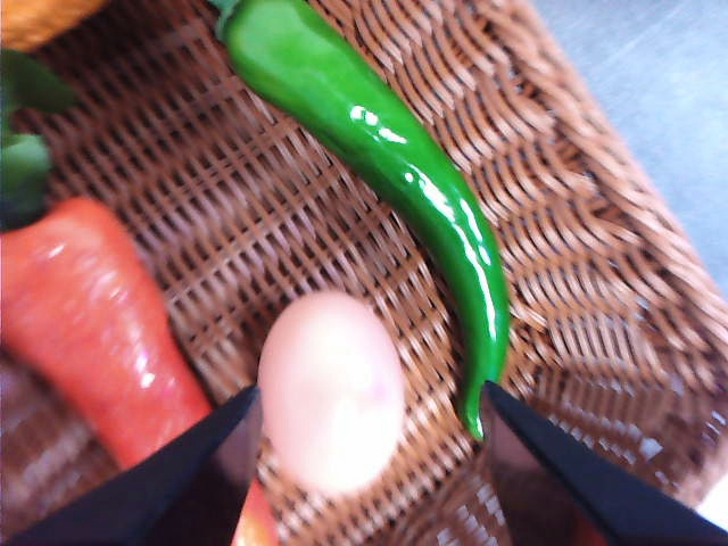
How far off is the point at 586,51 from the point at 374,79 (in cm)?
11.1

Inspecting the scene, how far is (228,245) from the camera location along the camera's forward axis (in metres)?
0.18

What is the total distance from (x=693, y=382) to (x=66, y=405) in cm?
18.8

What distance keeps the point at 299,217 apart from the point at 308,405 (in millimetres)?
69

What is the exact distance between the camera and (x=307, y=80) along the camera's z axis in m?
0.15

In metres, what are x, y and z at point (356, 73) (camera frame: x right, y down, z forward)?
(-0.006, -0.059, 0.152)

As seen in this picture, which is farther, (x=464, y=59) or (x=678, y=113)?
(x=678, y=113)

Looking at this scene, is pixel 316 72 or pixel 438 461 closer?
pixel 316 72

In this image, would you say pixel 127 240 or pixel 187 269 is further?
pixel 187 269

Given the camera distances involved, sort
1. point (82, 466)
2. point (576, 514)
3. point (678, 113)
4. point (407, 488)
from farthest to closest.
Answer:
point (678, 113) > point (407, 488) > point (82, 466) > point (576, 514)

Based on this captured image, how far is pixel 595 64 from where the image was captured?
0.710 feet

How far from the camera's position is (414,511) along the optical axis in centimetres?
19.2

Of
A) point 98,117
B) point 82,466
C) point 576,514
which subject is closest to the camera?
point 576,514

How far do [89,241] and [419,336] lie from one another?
11.2cm

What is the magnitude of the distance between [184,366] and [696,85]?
0.24 m

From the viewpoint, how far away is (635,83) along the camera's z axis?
0.723 feet

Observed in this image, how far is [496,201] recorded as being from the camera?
177 millimetres

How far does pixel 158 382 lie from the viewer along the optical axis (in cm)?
15.0

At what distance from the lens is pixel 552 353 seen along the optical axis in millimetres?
200

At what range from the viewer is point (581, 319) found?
185 mm

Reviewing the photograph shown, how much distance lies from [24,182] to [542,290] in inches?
6.43

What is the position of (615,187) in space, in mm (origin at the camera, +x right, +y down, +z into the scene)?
(68, -24, 149)

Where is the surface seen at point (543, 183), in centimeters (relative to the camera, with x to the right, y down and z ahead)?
(5.2, -2.8, 16.5)
